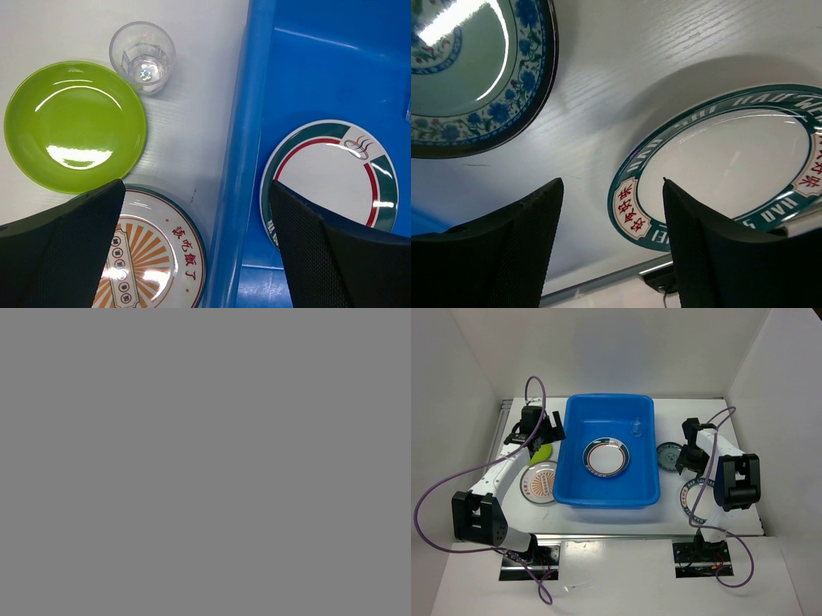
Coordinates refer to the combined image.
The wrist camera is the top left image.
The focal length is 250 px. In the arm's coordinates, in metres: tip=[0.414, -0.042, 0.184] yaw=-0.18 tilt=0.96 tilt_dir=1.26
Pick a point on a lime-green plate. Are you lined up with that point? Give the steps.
Lime-green plate: at (74, 126)
Going straight down, the gripper lands at: (175, 177)
Offset right in the picture ≈ -0.120 m
Offset up in the picture ≈ 0.060 m
Picture right, in the arm's axes = (cos(yaw), sin(yaw)) = (cos(-0.18), sin(-0.18)) = (0.984, -0.179)
Picture up, in the arm's axes = (-sin(yaw), cos(yaw)) = (0.179, 0.984)
Move = offset right × picture right + offset up × picture up = -0.120 × (0.984, -0.179) + 0.060 × (0.179, 0.984) = (-0.107, 0.081) m
New position = tip + move = (0.414, -0.042) + (-0.107, 0.081) = (0.307, 0.039) m
Length of the move = √((-0.107)² + 0.081²) = 0.134 m
Lined up (within 0.02 m)? 0.134 ≥ 0.02, so no
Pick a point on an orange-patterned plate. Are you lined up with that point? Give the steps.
Orange-patterned plate: at (151, 257)
Going straight down, the gripper lands at: (175, 177)
Offset right in the picture ≈ -0.027 m
Offset up in the picture ≈ -0.096 m
Picture right, in the arm's axes = (cos(yaw), sin(yaw)) = (cos(-0.18), sin(-0.18)) = (0.984, -0.179)
Picture up, in the arm's axes = (-sin(yaw), cos(yaw)) = (0.179, 0.984)
Move = offset right × picture right + offset up × picture up = -0.027 × (0.984, -0.179) + (-0.096) × (0.179, 0.984) = (-0.044, -0.090) m
New position = tip + move = (0.414, -0.042) + (-0.044, -0.090) = (0.370, -0.132) m
Length of the move = √((-0.044)² + (-0.090)²) = 0.100 m
Lined up (within 0.02 m)? 0.100 ≥ 0.02, so no
